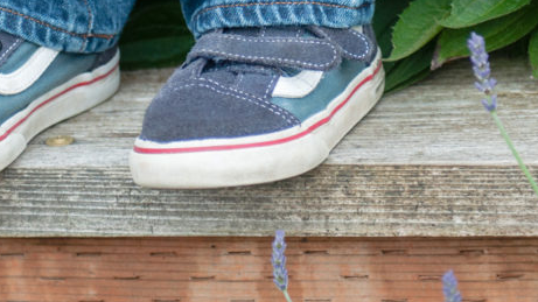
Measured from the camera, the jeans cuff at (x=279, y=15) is 84.3 cm away.
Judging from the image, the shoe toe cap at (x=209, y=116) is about 7.5 cm long.
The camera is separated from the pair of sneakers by 78.2 cm.
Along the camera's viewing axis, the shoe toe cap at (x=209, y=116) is 78.7 cm out.
